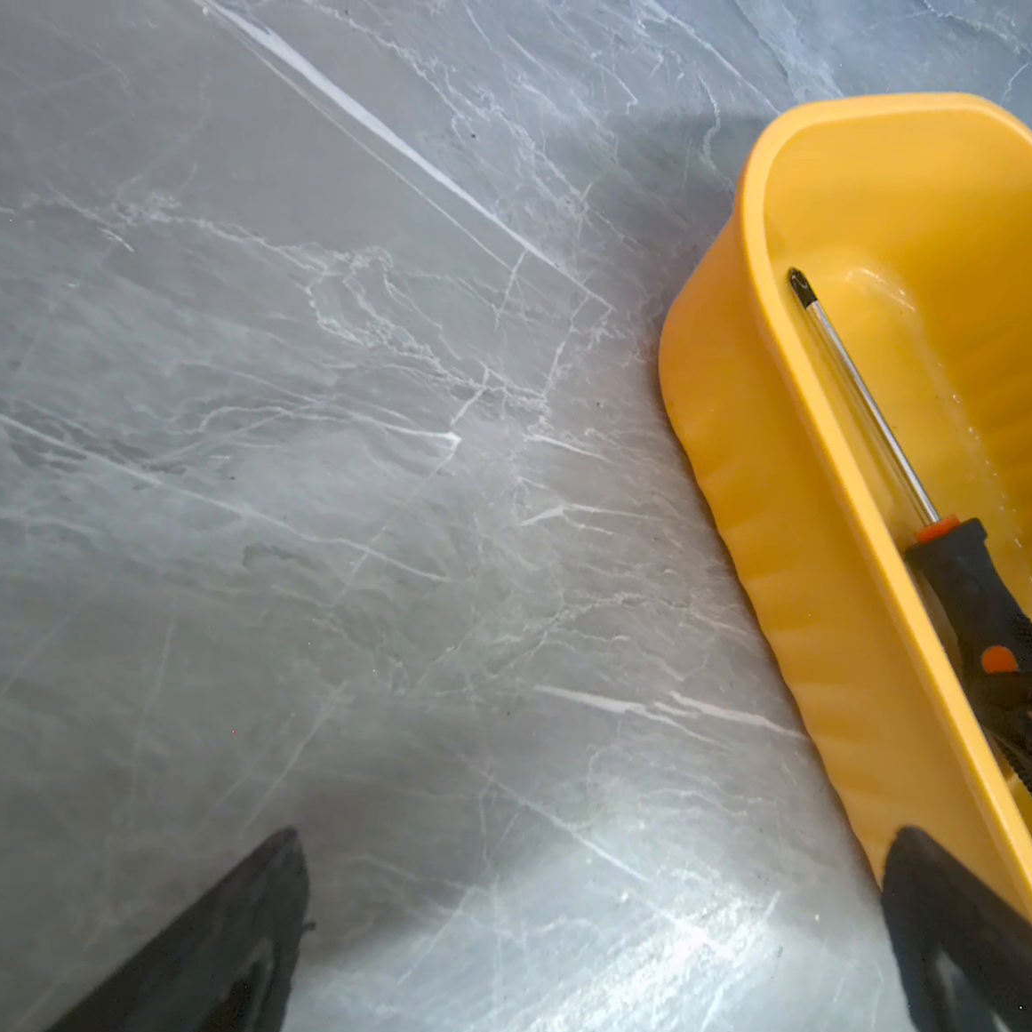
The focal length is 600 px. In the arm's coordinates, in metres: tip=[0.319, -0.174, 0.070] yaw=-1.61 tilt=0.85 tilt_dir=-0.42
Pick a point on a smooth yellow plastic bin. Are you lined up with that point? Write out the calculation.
Smooth yellow plastic bin: at (766, 592)
Going straight down, the gripper lands at: (503, 818)
Gap right in the picture ≈ 0.070 m
Gap up in the picture ≈ 0.055 m
Picture right, in the arm's axes = (cos(yaw), sin(yaw)) = (cos(-1.61), sin(-1.61)) = (-0.039, -0.999)
Picture up, in the arm's axes = (-sin(yaw), cos(yaw)) = (0.999, -0.039)
Move = gap right × picture right + gap up × picture up = 0.070 × (-0.039, -0.999) + 0.055 × (0.999, -0.039) = (0.052, -0.072) m
Goal = tip + move = (0.319, -0.174) + (0.052, -0.072) = (0.371, -0.246) m
Distance to move = √(0.052² + (-0.072)²) = 0.089 m
Lined up (within 0.02 m)? 0.089 ≥ 0.02, so no
